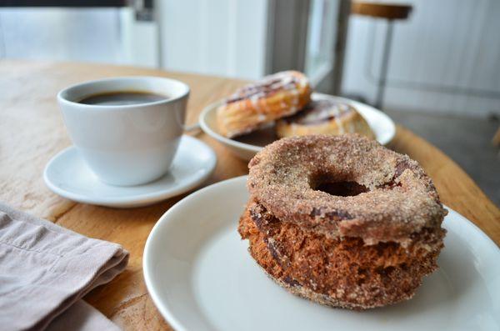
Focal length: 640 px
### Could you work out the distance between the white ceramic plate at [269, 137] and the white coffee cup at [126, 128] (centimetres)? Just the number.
14.7

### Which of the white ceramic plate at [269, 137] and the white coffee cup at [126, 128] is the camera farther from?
white ceramic plate

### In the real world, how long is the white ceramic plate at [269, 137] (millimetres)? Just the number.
143

